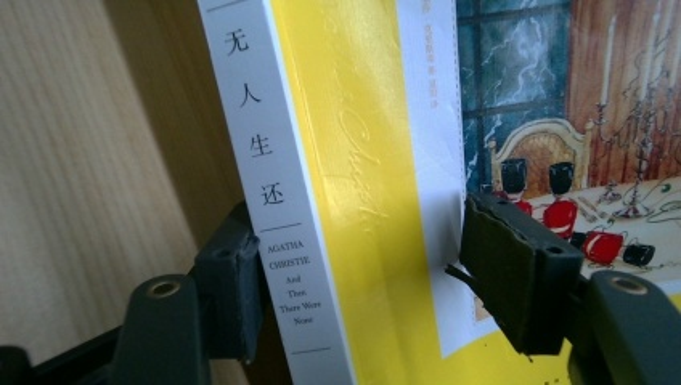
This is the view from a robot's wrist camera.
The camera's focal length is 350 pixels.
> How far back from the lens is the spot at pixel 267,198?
67 millimetres from the camera.
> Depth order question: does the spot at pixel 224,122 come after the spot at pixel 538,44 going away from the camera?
Yes
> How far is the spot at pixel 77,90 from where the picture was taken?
Looks like 94 millimetres.
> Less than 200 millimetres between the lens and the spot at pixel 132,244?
Yes
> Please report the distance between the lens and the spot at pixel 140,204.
It's 96 millimetres away.
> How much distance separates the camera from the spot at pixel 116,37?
It's roughly 109 millimetres from the lens.
